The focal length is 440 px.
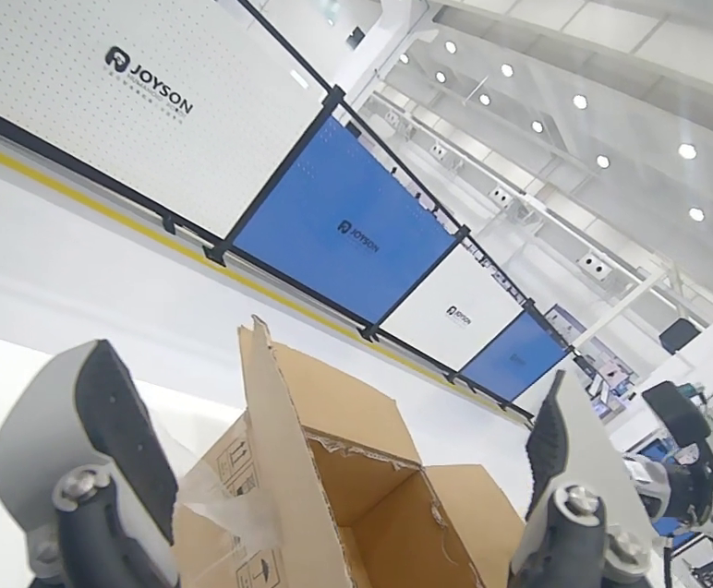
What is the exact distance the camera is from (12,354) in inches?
18.05

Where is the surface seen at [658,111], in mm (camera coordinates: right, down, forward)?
(3834, -2324, 5908)

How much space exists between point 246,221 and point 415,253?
1289mm

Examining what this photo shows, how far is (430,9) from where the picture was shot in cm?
677.2

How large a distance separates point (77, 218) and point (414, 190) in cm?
198.4

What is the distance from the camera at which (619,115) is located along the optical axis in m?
6.25

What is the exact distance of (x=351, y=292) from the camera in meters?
3.33

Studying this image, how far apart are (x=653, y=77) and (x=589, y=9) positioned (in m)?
1.14

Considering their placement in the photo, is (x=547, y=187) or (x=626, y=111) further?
(x=547, y=187)

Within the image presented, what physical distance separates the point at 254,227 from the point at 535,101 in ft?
19.00

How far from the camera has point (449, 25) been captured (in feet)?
23.39

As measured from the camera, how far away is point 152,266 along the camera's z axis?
211.8 centimetres

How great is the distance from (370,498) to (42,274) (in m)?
1.53

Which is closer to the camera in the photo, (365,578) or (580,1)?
(365,578)

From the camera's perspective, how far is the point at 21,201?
1.75m

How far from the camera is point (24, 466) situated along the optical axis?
0.231 feet

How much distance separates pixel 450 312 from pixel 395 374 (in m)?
0.79

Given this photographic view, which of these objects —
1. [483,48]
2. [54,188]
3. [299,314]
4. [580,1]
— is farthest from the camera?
[483,48]

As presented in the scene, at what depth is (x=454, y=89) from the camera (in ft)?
24.98

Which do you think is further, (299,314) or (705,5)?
(705,5)

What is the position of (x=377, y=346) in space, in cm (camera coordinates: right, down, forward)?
(17.9, 44.3, 370.1)

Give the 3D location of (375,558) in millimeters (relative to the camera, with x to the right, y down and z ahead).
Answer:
(28, 367, 570)

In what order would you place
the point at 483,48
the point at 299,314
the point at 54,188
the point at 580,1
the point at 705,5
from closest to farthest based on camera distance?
1. the point at 54,188
2. the point at 299,314
3. the point at 705,5
4. the point at 580,1
5. the point at 483,48
